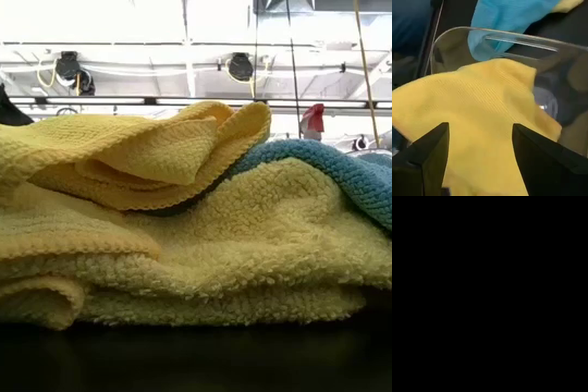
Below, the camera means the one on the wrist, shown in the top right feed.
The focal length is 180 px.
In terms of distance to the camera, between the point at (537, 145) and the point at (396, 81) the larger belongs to the point at (396, 81).
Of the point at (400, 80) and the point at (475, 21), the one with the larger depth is the point at (400, 80).
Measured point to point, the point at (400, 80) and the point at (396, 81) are 32 mm apart.
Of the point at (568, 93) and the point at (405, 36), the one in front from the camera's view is the point at (568, 93).
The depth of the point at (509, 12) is 251 mm.
